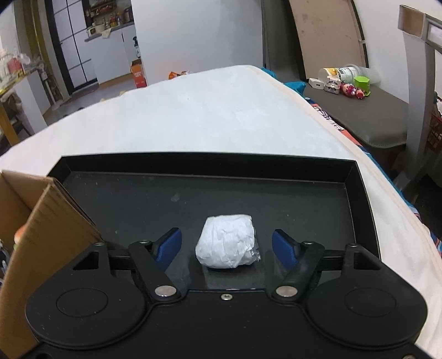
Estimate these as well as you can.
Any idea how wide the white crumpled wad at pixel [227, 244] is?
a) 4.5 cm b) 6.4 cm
a) 4.5 cm
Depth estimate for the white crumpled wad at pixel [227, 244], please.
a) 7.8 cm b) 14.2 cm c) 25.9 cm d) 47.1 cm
b) 14.2 cm
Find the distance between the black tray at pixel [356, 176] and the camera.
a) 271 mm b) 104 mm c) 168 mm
c) 168 mm
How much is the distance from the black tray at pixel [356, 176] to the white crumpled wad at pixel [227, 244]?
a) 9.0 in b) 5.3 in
b) 5.3 in
